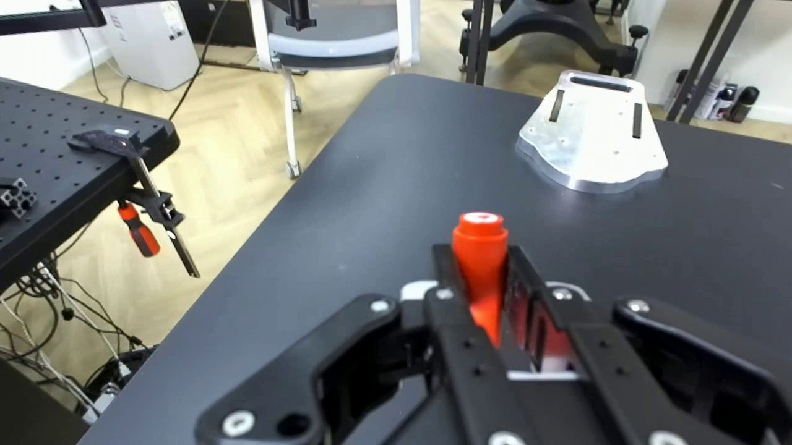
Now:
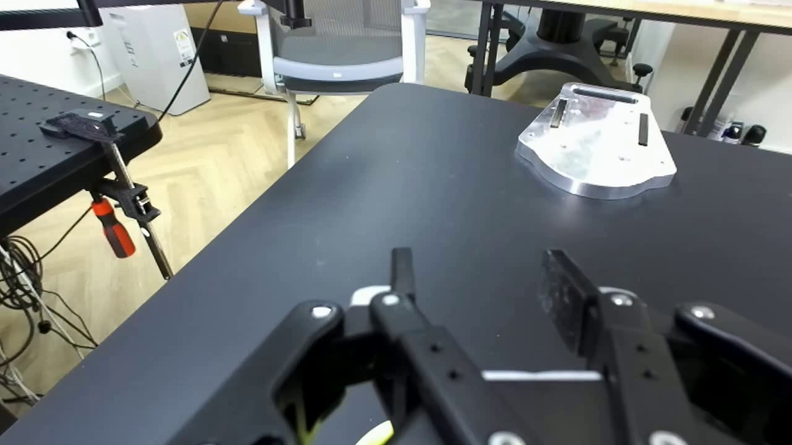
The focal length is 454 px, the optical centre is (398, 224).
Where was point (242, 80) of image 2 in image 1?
[233, 50]
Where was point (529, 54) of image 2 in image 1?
[525, 17]
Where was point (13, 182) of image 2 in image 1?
[54, 202]
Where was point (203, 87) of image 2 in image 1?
[194, 59]
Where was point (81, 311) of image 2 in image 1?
[98, 295]
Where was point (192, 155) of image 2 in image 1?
[189, 132]
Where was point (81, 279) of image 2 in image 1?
[94, 263]
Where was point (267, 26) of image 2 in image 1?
[260, 3]
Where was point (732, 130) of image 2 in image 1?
[726, 92]
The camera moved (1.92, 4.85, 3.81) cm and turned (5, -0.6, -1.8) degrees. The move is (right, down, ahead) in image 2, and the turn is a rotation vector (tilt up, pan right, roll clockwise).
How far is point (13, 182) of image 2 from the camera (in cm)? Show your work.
Match in image 1: (54, 202)
Lens distortion: small
Without the rotation = (54, 202) rotated by (-5, 0.6, 1.8) degrees = (62, 231)
Shift in x = 62 - 13 = 49 px
Pixels from centre = 62 - 398 = -336 px
Depth = (focal length * move right - pixels from centre * move ahead) / shift = (454 * 1.92 - (-336) * 3.81) / 49 = (871.68 - (-1280.16)) / 49 = 2151.84 / 49 = 43.9 cm
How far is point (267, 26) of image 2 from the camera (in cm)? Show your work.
Match in image 1: (260, 3)
Lens distortion: small
Without the rotation = (260, 3) rotated by (-5, 0.6, 1.8) degrees = (276, 47)
Shift in y = 47 - 26 = 21 px
Pixels from centre = 47 - 224 = -177 px
Depth = (focal length * move down - pixels from centre * move ahead) / shift = (454 * 4.85 - (-177) * 3.81) / 21 = (2201.9 - (-674.37)) / 21 = 2876.27 / 21 = 137.0 cm
